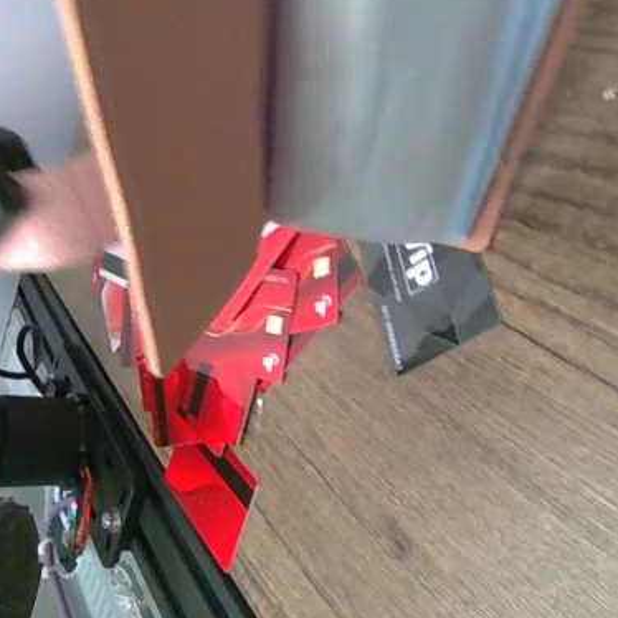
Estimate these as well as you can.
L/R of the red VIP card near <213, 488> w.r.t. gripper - Left.
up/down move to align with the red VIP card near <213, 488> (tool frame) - Down 16.0 centimeters.
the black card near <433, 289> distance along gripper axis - 15.0 centimeters.
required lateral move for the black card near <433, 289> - Right.
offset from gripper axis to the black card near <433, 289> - Right 3.7 centimeters; down 2.5 centimeters.
